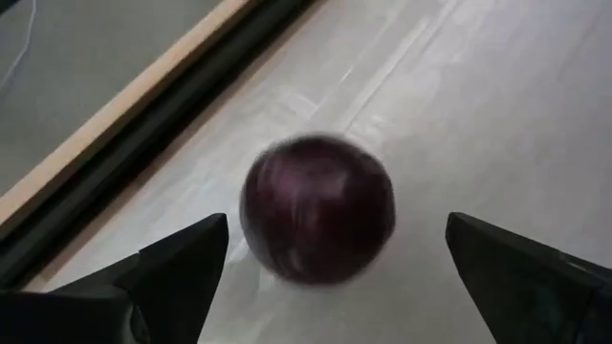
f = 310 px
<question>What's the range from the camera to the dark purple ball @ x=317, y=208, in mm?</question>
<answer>117 mm</answer>
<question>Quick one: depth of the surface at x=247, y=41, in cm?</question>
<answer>18.1 cm</answer>
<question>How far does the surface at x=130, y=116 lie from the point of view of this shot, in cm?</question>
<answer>16.2 cm</answer>
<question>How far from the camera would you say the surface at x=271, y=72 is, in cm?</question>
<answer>18.4 cm</answer>
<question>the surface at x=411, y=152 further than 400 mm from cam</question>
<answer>nope</answer>
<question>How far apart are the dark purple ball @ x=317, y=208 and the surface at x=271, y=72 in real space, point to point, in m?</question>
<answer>0.103 m</answer>
